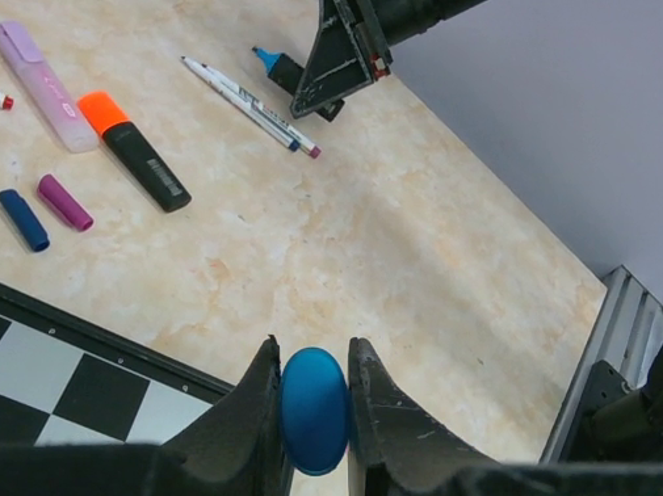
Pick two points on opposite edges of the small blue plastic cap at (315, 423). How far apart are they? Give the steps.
Physical size: about 2.6 cm
Edge pixels: (315, 348), (315, 475)
Size in pixels = 475 - 348 = 127 px
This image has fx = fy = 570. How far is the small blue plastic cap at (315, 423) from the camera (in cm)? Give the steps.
Distance = focal length * physical size / size in pixels = 570 * 2.6 / 127 = 11.7 cm
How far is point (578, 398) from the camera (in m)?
0.525
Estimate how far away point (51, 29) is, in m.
0.451
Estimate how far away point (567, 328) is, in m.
0.592
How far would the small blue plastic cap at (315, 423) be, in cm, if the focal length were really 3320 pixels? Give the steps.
Distance = focal length * physical size / size in pixels = 3320 * 2.6 / 127 = 68.0 cm
